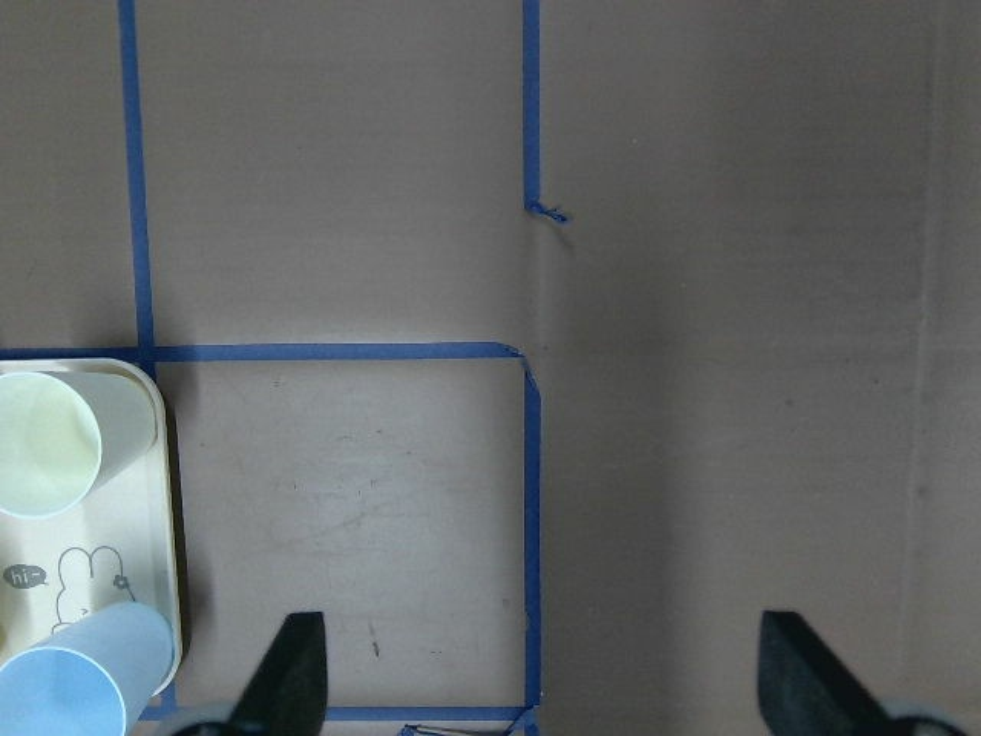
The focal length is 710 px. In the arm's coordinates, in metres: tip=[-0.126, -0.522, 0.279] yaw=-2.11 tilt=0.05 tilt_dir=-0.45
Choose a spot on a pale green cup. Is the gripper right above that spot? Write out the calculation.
Pale green cup: pixel (45, 445)
Where the gripper would land: (520, 436)
Gap right in the picture ≈ -0.285 m
Gap up in the picture ≈ 0.003 m
Picture right, in the arm's axes = (cos(yaw), sin(yaw)) = (cos(-2.11), sin(-2.11)) = (-0.513, -0.858)
Picture up, in the arm's axes = (-sin(yaw), cos(yaw)) = (0.858, -0.513)
Move = gap right × picture right + gap up × picture up = -0.285 × (-0.513, -0.858) + 0.003 × (0.858, -0.513) = (0.149, 0.243) m
Target = tip + move = (-0.126, -0.522) + (0.149, 0.243) = (0.023, -0.279) m
Length of the move = √(0.149² + 0.243²) = 0.285 m
Lined up (within 0.02 m)? 0.285 ≥ 0.02, so no
